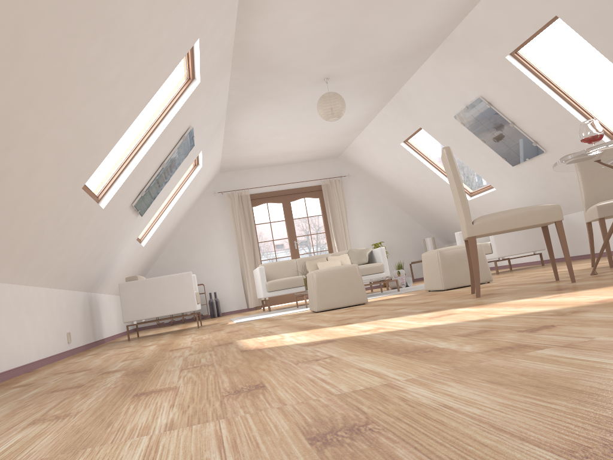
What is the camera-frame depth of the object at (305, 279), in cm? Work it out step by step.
Opposite edges: (305, 262), (305, 290)
True size parallel to the image plane ≈ 34.6 cm
Size in the image = 290 − 262 = 28 px
Focal length ≈ 530 px
Distance = focal length × true size / size in the image = 530 × 34.6 / 28 = 654.9 cm
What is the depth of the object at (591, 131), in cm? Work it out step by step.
Opposite edges: (592, 118), (592, 144)
True size parallel to the image plane ≈ 15.9 cm
Size in the image = 144 − 118 = 26 px
Distance = focal length × true size / size in the image = 530 × 15.9 / 26 = 324.1 cm
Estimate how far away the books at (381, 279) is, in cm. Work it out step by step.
Opposite edges: (369, 279), (396, 278)
True size parallel to the image plane ≈ 33.9 cm
Size in the image = √((396 − 369)² + (279 − 278)²) = 27 px
Distance = focal length × true size / size in the image = 530 × 33.9 / 27 = 665.4 cm
